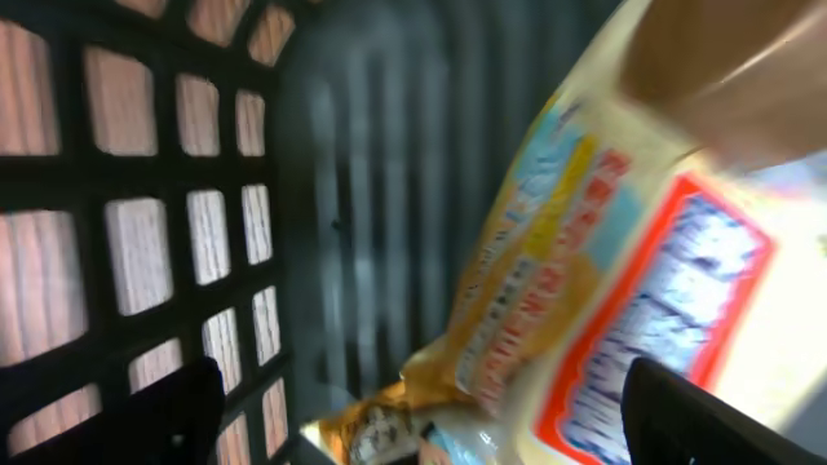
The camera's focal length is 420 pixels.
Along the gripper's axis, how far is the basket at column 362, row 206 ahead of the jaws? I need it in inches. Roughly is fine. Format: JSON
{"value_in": 3}
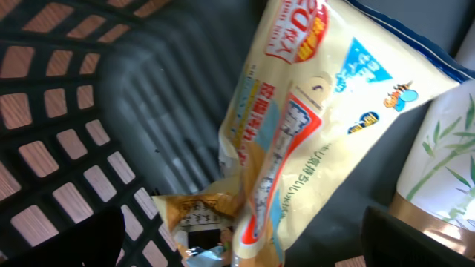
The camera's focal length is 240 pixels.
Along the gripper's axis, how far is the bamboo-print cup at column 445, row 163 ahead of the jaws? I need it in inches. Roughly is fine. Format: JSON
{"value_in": 2}
